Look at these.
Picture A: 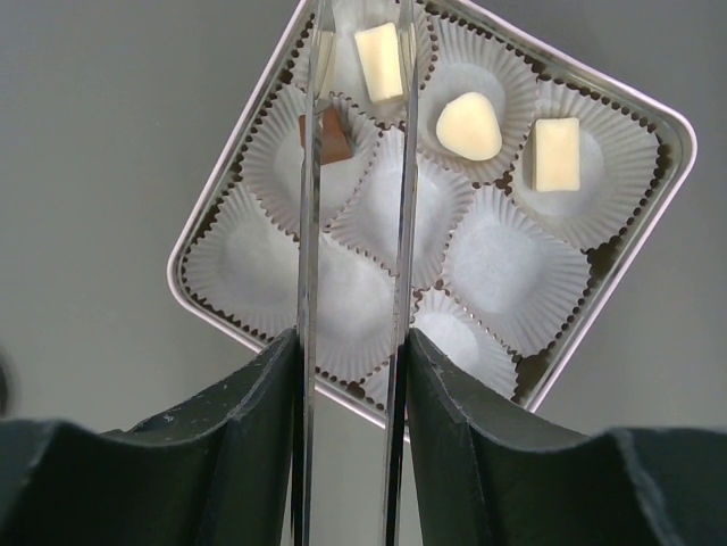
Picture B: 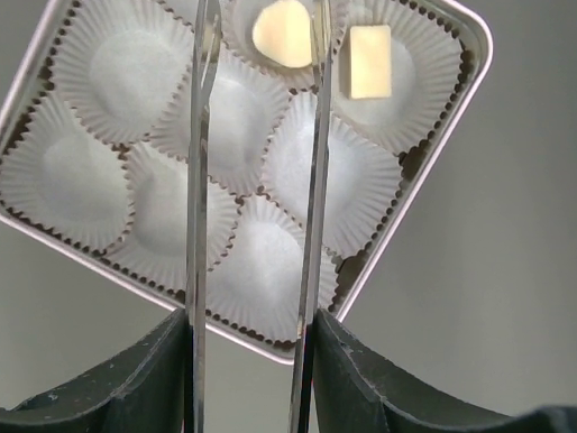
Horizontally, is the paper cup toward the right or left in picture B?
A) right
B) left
B) left
